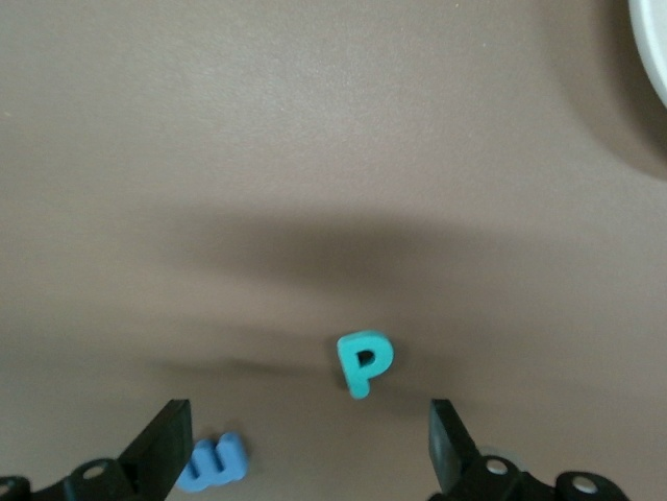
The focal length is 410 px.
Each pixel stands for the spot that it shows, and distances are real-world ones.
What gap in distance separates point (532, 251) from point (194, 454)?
0.650 feet

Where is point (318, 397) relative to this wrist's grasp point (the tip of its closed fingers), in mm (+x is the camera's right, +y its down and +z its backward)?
(1, 11, -45)

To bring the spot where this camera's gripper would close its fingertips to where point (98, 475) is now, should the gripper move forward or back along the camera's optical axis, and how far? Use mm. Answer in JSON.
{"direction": "back", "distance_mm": 63}

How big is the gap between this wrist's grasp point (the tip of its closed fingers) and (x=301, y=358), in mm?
42

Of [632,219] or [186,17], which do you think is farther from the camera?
[632,219]

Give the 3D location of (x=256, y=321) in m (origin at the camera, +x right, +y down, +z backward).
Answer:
(-0.039, 0.033, -0.199)

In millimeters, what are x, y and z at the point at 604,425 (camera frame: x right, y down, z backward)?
(145, 92, -217)

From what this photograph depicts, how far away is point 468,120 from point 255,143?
0.096m

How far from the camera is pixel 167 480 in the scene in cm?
12.8

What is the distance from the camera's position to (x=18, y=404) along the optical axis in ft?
0.675

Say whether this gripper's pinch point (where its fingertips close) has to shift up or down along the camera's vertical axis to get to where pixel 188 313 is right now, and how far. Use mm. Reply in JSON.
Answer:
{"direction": "up", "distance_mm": 34}

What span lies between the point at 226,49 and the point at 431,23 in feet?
0.292

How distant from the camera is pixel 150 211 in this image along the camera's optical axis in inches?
7.34

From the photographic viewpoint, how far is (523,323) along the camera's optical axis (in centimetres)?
20.3

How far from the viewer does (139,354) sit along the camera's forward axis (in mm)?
201

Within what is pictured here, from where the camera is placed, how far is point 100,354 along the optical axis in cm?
20.1

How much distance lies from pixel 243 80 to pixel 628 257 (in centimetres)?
20.1

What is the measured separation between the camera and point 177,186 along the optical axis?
0.184 metres

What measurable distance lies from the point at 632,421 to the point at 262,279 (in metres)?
0.212

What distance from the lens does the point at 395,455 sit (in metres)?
0.218

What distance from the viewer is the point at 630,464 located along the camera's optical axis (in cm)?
22.2

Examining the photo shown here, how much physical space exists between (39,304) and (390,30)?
207mm

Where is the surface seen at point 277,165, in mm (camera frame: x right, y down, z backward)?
(-27, -41, -183)

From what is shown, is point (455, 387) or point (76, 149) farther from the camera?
point (455, 387)

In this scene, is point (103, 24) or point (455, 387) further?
point (455, 387)
